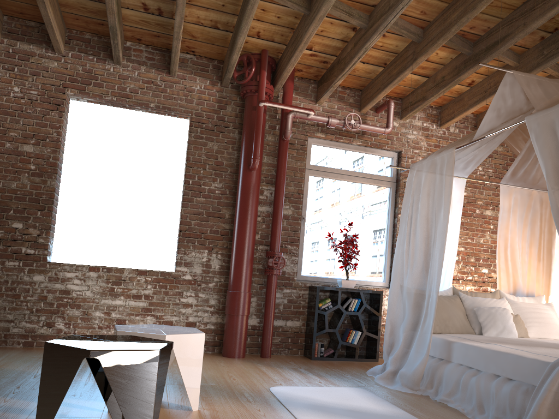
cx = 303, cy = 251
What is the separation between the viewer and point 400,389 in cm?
409

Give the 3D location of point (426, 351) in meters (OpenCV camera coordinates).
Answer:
(1.03, 0.84, 4.03)

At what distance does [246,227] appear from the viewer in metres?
5.31

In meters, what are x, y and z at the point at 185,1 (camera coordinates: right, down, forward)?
(-1.01, -2.13, 4.11)

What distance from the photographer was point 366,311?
19.6ft

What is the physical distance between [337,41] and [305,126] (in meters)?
1.13

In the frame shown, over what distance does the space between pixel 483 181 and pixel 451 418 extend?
271cm

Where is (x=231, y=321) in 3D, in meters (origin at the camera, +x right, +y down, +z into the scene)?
(-0.78, 0.77, 5.24)

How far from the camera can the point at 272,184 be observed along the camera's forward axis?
226 inches

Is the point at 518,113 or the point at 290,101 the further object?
the point at 290,101

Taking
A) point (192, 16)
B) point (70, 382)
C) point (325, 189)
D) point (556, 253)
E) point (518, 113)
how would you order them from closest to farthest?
1. point (70, 382)
2. point (518, 113)
3. point (192, 16)
4. point (556, 253)
5. point (325, 189)

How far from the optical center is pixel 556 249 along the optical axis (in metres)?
5.31

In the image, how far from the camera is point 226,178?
5585 mm

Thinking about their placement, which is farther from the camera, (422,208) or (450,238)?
(450,238)

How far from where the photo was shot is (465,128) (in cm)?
660

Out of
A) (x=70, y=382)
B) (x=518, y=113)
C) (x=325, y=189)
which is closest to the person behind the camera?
(x=70, y=382)

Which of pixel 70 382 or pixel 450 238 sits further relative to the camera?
pixel 450 238

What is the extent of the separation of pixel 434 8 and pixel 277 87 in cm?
193

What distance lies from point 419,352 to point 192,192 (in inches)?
119

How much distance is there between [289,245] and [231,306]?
1.05 meters

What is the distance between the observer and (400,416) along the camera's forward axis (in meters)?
3.25

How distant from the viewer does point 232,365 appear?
4.78m

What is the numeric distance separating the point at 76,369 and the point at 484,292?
5645mm
